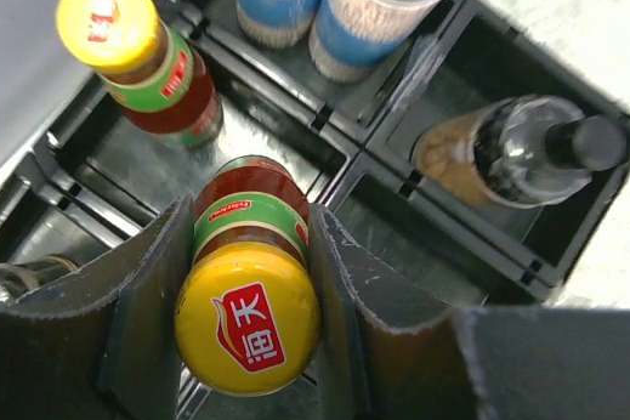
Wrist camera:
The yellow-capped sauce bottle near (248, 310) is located 50 mm from the end effector's fingertips.
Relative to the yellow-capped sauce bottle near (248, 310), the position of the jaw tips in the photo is higher.
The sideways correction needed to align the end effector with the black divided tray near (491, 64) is 151 mm right.
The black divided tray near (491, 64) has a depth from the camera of 322 mm.
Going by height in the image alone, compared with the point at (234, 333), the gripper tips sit higher.
